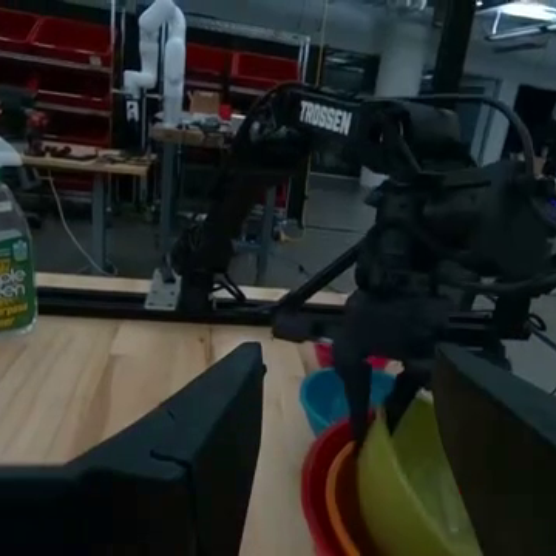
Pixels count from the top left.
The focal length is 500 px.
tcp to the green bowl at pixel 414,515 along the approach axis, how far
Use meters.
0.144 meters
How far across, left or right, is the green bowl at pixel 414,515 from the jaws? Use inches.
2.0 inches to the right
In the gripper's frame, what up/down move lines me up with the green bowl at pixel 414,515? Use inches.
7.3 inches down
